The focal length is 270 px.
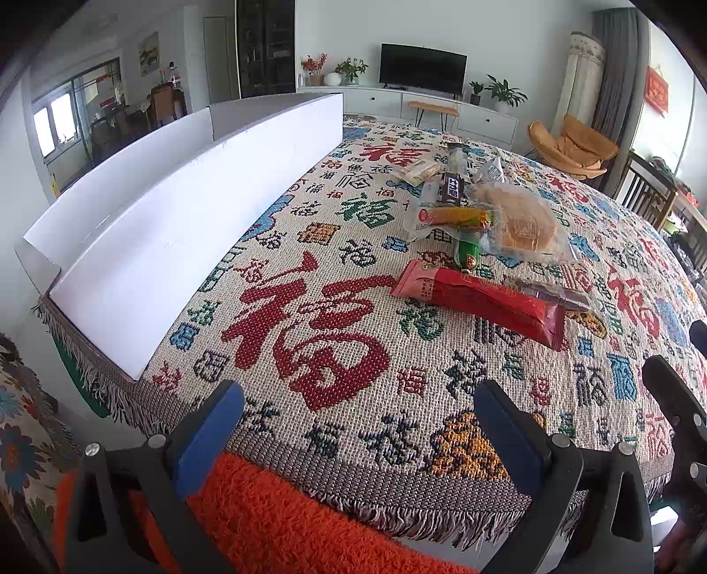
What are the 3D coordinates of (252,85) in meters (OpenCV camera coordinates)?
(-1.275, -2.636, 2.313)

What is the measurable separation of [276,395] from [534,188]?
0.511 metres

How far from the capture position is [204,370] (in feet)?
0.528

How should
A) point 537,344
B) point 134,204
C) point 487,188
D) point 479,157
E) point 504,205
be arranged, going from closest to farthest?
point 134,204 < point 537,344 < point 504,205 < point 487,188 < point 479,157

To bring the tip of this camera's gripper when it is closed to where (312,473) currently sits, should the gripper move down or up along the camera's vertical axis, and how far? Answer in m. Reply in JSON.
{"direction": "down", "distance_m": 0.057}

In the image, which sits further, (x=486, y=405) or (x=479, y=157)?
(x=479, y=157)

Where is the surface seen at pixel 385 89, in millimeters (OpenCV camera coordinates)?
(287, -2172, 2121)

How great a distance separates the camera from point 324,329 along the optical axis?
187 millimetres

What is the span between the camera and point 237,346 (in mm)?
175

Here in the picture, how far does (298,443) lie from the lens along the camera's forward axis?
13.6 cm

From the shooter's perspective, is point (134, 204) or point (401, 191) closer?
point (134, 204)

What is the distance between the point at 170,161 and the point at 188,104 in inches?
160.17

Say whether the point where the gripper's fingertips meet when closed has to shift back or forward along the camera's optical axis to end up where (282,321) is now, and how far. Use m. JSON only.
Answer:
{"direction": "forward", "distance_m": 0.059}

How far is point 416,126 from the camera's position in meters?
2.290

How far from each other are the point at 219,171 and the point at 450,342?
8.93 inches

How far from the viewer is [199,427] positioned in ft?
0.232

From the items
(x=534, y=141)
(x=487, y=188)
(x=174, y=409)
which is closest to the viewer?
(x=174, y=409)

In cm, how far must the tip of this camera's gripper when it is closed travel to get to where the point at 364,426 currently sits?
3.9

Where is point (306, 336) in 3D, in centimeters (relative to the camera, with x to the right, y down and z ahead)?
(-3.4, 2.2, 18.2)

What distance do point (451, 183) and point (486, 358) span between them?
0.229m

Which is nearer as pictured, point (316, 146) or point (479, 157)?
point (316, 146)

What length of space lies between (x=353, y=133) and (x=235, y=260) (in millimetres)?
433

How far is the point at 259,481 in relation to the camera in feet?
0.365

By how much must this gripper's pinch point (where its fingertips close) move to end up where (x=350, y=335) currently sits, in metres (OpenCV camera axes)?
(-0.004, -0.013, 0.054)

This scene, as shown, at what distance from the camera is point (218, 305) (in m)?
0.196

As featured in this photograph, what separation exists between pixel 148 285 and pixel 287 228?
14.9 cm

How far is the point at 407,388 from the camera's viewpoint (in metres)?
0.161
